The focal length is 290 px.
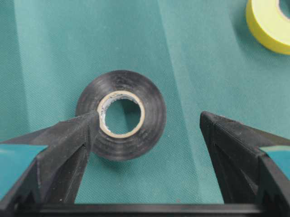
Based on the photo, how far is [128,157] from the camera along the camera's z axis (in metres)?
0.216

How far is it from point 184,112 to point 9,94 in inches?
5.90

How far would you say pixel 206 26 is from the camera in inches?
10.04

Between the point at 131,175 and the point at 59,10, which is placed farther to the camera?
the point at 59,10

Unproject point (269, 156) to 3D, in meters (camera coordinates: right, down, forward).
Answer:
(0.042, 0.016, 0.094)

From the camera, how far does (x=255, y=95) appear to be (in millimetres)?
240

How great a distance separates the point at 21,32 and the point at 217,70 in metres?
0.177

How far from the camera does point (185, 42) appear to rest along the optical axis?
25.2 centimetres

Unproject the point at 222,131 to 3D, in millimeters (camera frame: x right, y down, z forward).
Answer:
(37, 11, 128)

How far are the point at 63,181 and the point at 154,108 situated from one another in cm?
10.9

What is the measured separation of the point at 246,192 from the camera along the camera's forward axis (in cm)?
12.1

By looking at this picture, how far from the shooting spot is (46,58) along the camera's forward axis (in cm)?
25.3

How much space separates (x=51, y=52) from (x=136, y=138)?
110mm

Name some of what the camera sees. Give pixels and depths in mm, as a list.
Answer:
- pale core [121, 115]: 241 mm

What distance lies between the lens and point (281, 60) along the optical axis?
0.246 m

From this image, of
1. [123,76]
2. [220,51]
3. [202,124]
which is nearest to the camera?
[202,124]

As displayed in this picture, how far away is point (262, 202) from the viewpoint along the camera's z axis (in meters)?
0.094

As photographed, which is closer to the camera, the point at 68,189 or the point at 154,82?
the point at 68,189
